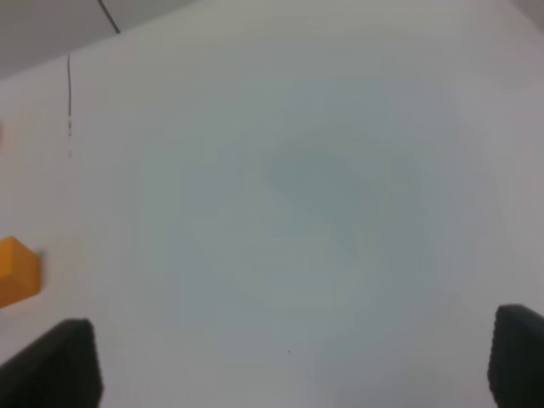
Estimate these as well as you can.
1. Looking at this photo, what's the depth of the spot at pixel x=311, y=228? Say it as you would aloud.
thirty-nine centimetres
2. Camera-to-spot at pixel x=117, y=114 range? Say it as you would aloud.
fifty centimetres
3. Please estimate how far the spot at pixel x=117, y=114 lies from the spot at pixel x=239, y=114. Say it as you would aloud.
twelve centimetres
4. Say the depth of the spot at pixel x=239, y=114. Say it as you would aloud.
forty-eight centimetres
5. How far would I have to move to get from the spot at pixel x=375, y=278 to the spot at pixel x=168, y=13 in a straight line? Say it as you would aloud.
forty-two centimetres
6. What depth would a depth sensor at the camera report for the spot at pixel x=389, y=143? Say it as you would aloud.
forty-four centimetres
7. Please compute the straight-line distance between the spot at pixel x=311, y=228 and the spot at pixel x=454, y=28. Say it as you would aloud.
twenty-eight centimetres
